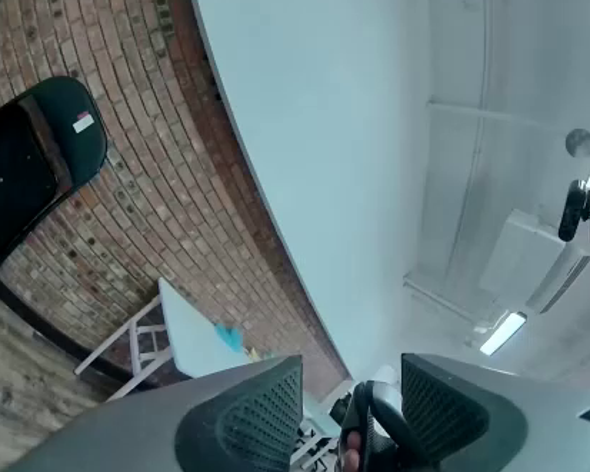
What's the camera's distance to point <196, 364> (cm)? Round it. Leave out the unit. 74
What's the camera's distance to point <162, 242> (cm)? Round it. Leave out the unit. 102
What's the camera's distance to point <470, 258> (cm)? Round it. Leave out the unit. 191
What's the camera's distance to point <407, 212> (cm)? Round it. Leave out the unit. 198
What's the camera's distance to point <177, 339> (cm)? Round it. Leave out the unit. 76
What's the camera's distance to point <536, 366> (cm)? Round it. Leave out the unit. 147
